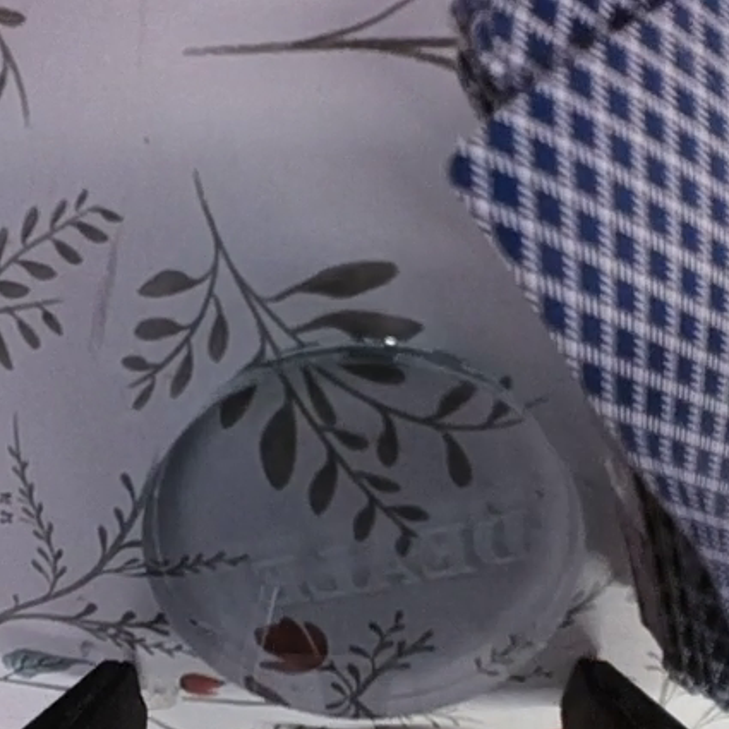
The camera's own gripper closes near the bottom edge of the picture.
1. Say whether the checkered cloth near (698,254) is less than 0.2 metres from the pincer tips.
yes
